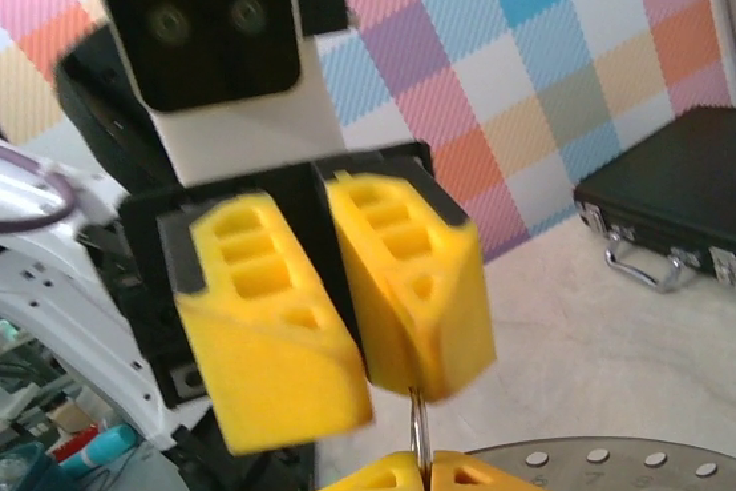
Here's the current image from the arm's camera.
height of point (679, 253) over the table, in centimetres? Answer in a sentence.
Relative to the table, the height of point (679, 253) is 3.1 cm.
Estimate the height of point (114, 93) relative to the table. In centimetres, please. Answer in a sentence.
Point (114, 93) is 36.7 cm above the table.
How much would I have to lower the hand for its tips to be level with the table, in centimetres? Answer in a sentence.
The fingertips are 27.7 cm off the table.
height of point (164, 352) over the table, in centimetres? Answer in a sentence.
Relative to the table, the height of point (164, 352) is 29.8 cm.
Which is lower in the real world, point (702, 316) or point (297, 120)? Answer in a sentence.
The one that's lower is point (702, 316).
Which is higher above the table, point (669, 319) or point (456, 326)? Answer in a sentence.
Of point (669, 319) and point (456, 326), point (456, 326) is higher.
